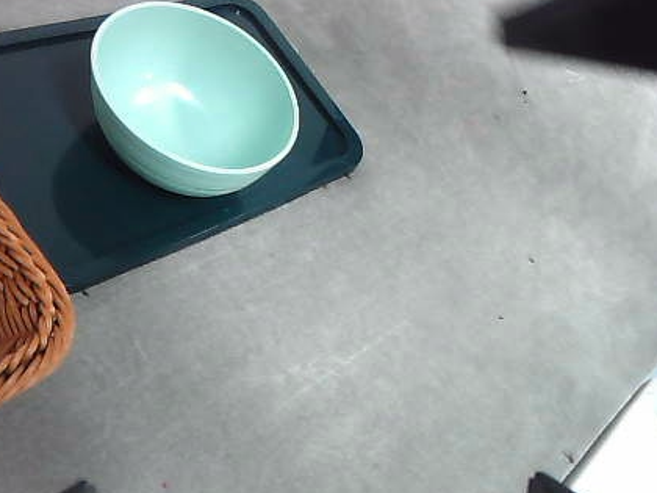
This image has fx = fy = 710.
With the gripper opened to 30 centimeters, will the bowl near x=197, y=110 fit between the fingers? yep
